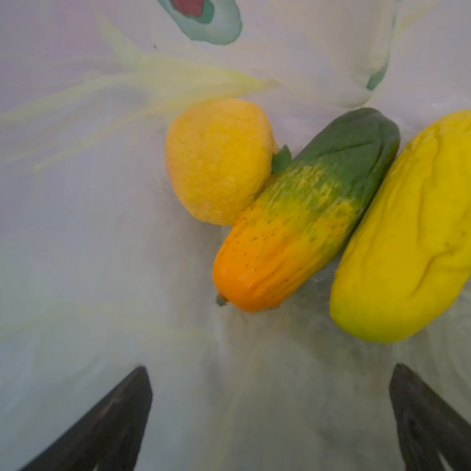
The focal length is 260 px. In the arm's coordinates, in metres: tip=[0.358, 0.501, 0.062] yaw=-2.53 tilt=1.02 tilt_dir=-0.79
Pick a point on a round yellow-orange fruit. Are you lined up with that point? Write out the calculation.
Round yellow-orange fruit: at (219, 161)
Spot straight below the gripper: (287, 384)
Gap right in the picture ≈ -0.016 m
Gap up in the picture ≈ 0.085 m
Picture right, in the arm's axes = (cos(yaw), sin(yaw)) = (cos(-2.53), sin(-2.53)) = (-0.819, -0.574)
Picture up, in the arm's axes = (-sin(yaw), cos(yaw)) = (0.574, -0.819)
Move = gap right × picture right + gap up × picture up = -0.016 × (-0.819, -0.574) + 0.085 × (0.574, -0.819) = (0.062, -0.060) m
New position = tip + move = (0.358, 0.501) + (0.062, -0.060) = (0.420, 0.441) m
Distance to move = √(0.062² + (-0.060)²) = 0.086 m
Lined up (within 0.02 m)? 0.086 ≥ 0.02, so no
